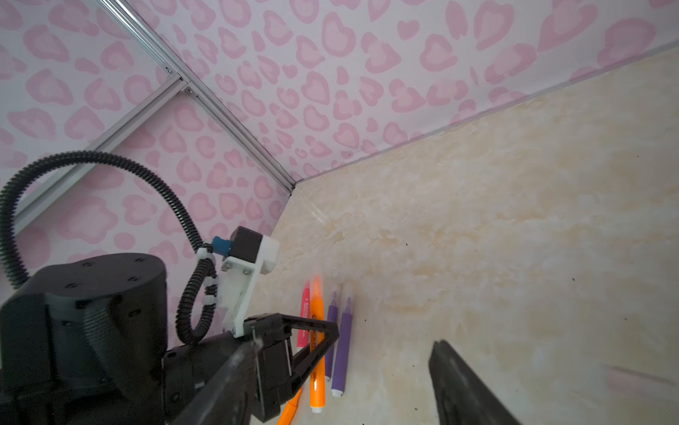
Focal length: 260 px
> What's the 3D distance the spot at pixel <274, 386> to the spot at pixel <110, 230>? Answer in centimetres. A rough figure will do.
~56 centimetres
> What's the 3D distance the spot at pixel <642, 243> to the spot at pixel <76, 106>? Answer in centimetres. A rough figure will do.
~90 centimetres
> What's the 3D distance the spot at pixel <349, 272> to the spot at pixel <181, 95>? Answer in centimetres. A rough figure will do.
~62 centimetres
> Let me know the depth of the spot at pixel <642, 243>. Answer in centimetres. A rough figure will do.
Depth: 24 centimetres.
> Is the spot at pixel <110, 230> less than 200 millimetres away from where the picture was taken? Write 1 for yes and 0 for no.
0
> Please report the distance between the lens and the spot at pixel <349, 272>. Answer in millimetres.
Estimated at 455 millimetres.
